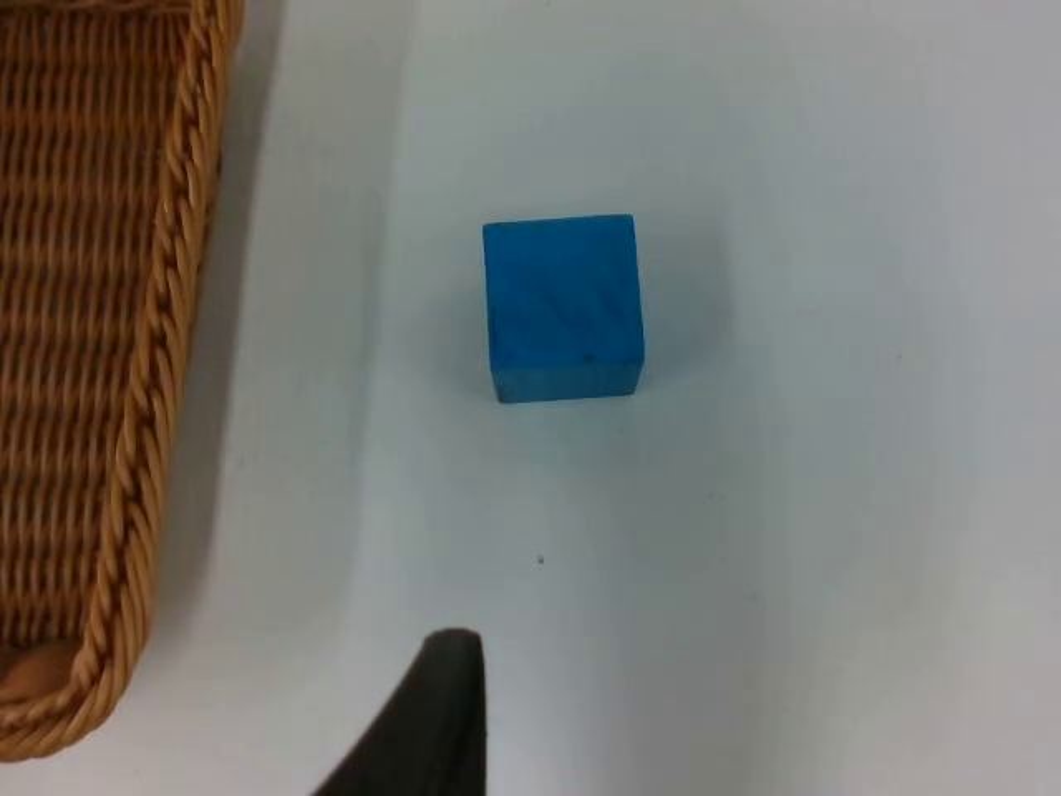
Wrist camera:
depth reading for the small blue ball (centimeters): Not visible
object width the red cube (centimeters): Not in this picture
